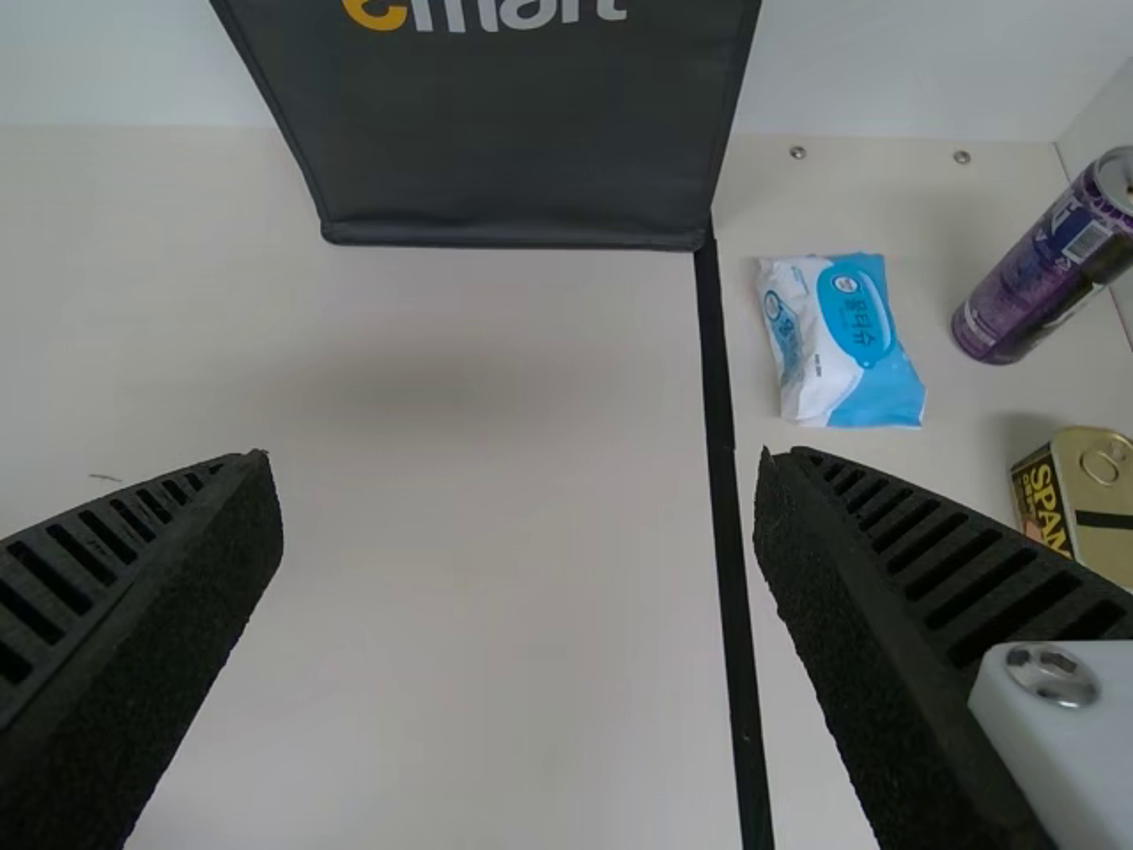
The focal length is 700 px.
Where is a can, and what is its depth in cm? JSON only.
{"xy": [1075, 248], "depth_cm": 39.8}
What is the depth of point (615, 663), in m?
0.410
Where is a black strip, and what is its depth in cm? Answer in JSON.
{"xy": [710, 305], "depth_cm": 51.9}
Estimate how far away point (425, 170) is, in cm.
47.5
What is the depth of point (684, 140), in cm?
45.0
